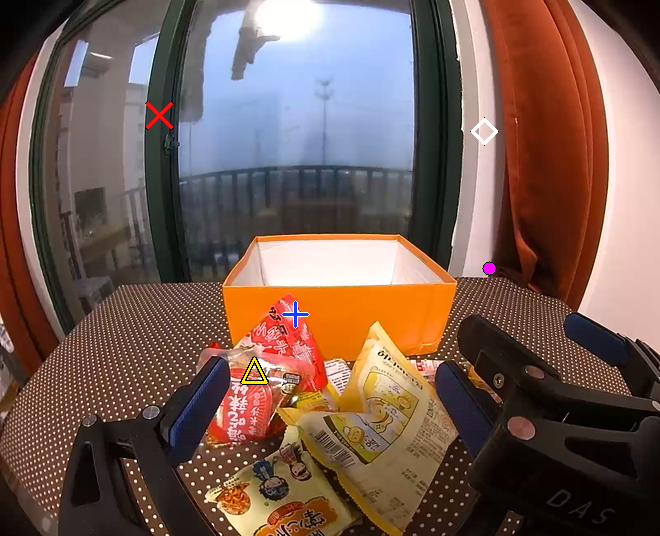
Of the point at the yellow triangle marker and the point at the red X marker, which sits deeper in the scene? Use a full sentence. Measured from the camera, the farther of the point at the yellow triangle marker and the point at the red X marker is the point at the red X marker.
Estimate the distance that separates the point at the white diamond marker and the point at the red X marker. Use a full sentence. From the point at the white diamond marker to the point at the red X marker it is 85.8 cm.
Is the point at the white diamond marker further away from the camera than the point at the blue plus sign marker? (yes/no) Yes.
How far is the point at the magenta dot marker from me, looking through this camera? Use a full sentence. Relative to the camera, the point at the magenta dot marker sits at a depth of 63.3 cm.
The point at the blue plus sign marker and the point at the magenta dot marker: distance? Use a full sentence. The distance separating the point at the blue plus sign marker and the point at the magenta dot marker is roughly 62.8 cm.
